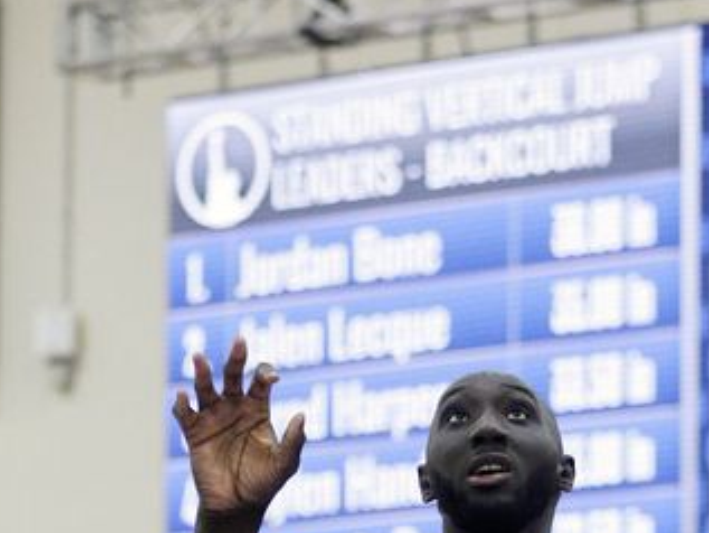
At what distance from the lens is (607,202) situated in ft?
52.1

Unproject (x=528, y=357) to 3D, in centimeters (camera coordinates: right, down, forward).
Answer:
(46, 24, 1601)

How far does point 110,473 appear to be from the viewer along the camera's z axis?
18.4 metres

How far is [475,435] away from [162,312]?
36.5 feet

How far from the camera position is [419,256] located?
16456 mm

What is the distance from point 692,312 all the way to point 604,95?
742 millimetres

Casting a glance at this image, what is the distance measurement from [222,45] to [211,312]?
0.82 metres

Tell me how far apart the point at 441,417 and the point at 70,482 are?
1132 cm

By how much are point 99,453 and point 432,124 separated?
2313 mm

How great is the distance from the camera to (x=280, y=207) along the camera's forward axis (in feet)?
55.2

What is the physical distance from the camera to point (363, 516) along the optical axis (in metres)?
16.2

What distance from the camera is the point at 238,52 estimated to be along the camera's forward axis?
16.9m

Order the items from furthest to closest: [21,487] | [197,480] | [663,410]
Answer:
[21,487]
[663,410]
[197,480]

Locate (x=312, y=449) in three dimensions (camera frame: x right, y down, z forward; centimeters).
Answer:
(-11, 49, 1638)

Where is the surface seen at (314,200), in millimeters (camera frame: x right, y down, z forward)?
(-111, -182, 16773)

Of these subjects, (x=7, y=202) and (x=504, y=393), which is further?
(x=7, y=202)

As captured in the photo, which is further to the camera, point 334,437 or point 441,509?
point 334,437

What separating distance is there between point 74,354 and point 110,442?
359mm

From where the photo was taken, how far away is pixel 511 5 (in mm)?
15837

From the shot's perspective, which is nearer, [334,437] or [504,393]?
[504,393]

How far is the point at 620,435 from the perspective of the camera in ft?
51.3

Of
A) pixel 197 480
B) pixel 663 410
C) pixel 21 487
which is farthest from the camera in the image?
pixel 21 487

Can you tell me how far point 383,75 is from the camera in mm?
16785
